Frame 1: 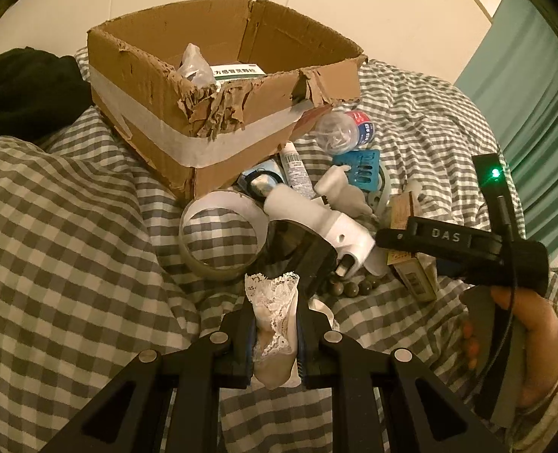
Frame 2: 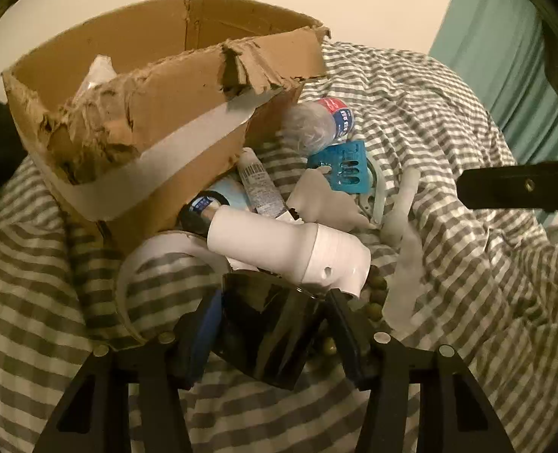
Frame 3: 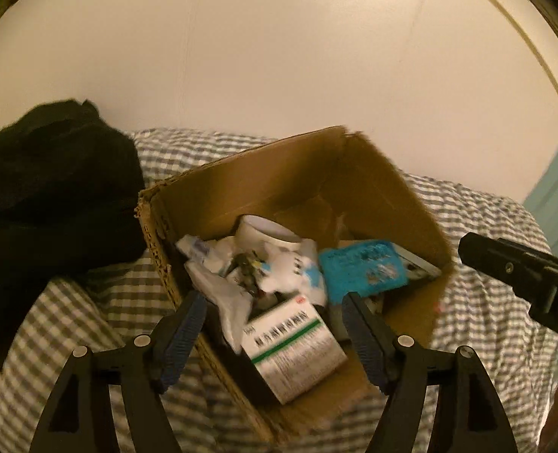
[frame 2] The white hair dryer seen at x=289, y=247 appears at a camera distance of 0.125 metres.
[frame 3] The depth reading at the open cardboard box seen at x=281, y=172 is 0.248 metres.
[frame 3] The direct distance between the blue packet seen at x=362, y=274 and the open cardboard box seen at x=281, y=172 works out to 0.136 metres.
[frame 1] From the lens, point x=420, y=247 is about 0.160 metres away.
